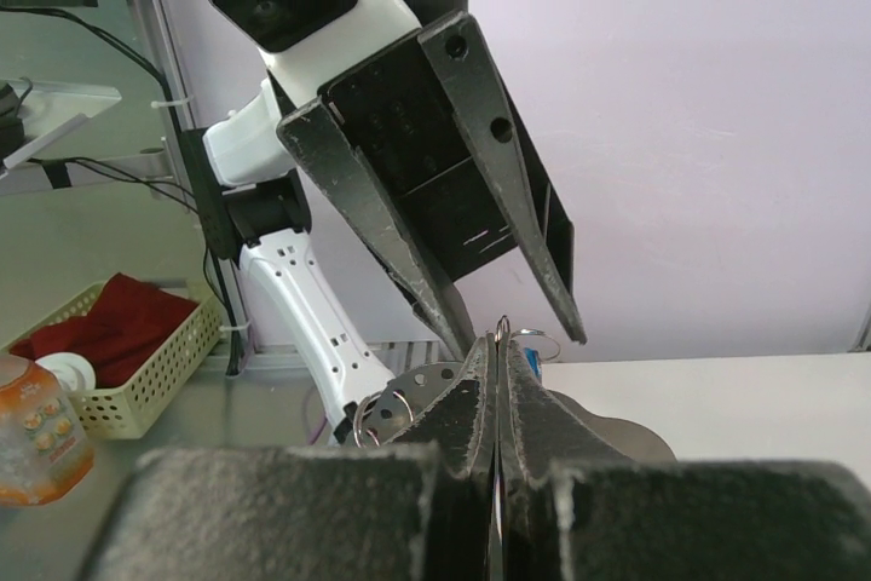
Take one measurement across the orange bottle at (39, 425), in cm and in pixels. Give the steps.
Actual span: about 14.6 cm
Opposite edges: (39, 364), (39, 505)
Span in the image = 505 - 364 = 141 px
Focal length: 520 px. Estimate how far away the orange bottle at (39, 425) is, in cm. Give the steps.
Distance from the camera = focal length * actual span / span in the image = 520 * 14.6 / 141 = 53.8 cm
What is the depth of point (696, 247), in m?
0.792
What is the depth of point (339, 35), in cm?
18.8
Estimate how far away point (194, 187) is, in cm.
48.8
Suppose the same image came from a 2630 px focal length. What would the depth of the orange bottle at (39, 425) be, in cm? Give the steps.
Distance from the camera = focal length * actual span / span in the image = 2630 * 14.6 / 141 = 272.3 cm
